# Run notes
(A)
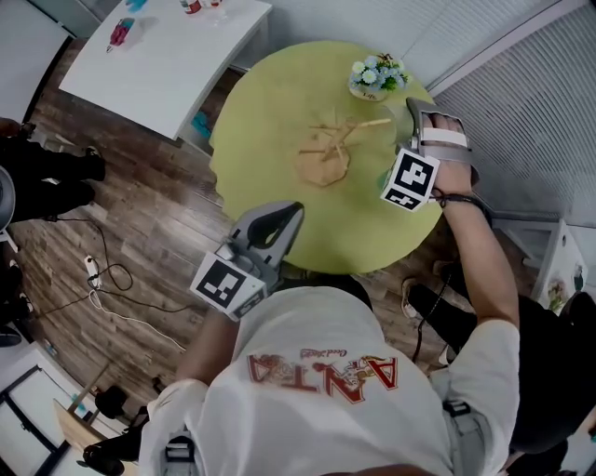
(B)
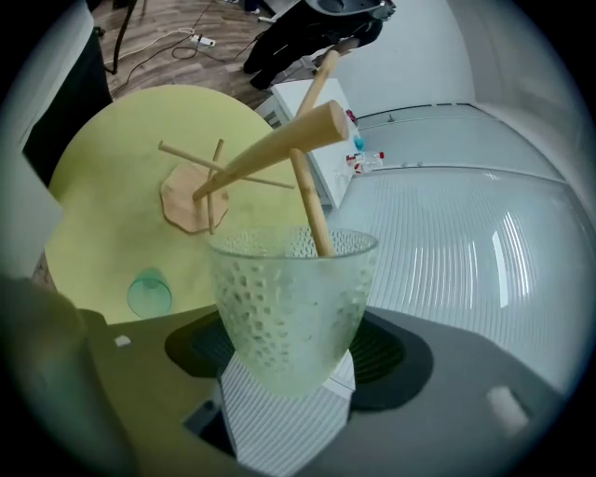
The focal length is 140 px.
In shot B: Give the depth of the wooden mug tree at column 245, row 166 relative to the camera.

4.7 in

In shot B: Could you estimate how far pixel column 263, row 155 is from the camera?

3.9 in

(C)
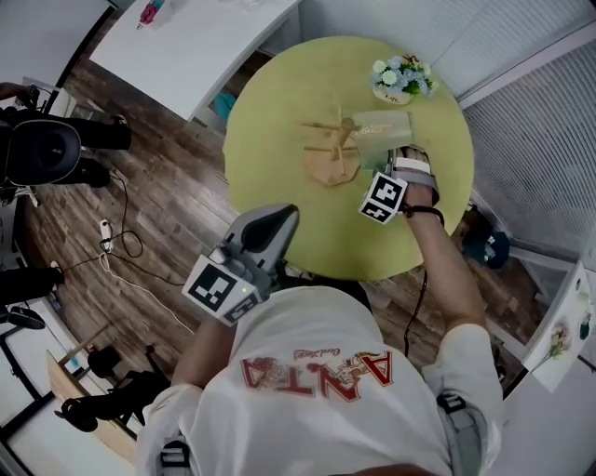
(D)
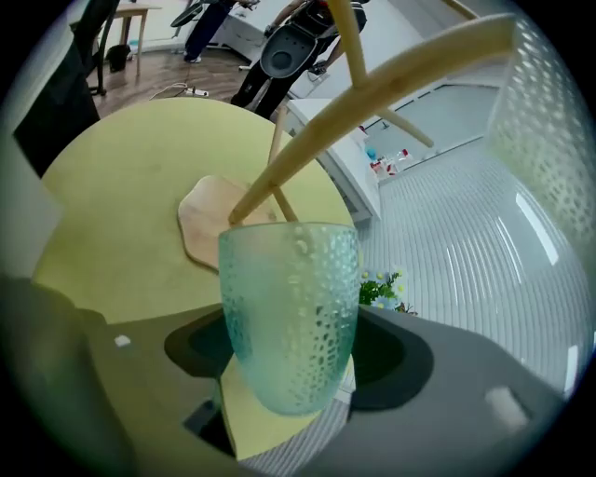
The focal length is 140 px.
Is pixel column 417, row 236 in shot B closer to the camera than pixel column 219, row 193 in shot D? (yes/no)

no

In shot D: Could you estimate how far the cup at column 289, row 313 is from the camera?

2.1 in

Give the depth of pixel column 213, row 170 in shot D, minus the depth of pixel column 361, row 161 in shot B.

-14.4 in

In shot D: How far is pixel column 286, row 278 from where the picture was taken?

2.1 in

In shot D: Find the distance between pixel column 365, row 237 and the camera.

25.9 in

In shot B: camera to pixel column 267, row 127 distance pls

14.3 in

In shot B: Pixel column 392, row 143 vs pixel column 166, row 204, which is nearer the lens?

pixel column 166, row 204

